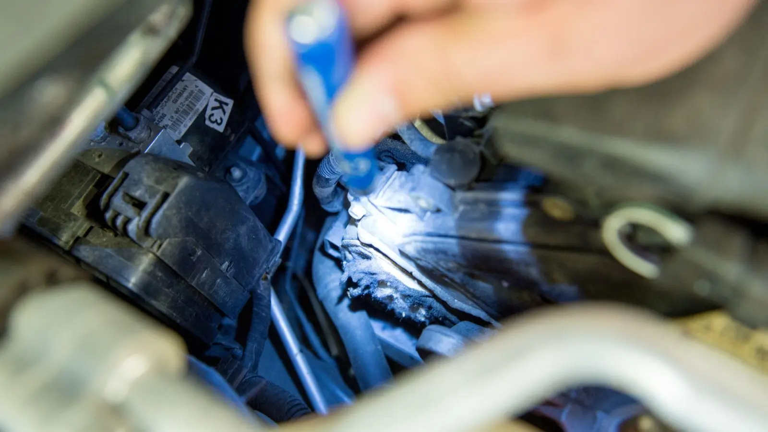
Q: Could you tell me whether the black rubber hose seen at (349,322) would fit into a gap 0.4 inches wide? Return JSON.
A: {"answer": false}
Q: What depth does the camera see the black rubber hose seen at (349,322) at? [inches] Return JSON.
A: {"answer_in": 16.8}
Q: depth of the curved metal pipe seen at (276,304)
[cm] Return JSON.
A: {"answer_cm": 45.7}
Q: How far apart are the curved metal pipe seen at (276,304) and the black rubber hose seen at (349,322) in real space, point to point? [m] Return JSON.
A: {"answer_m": 0.061}
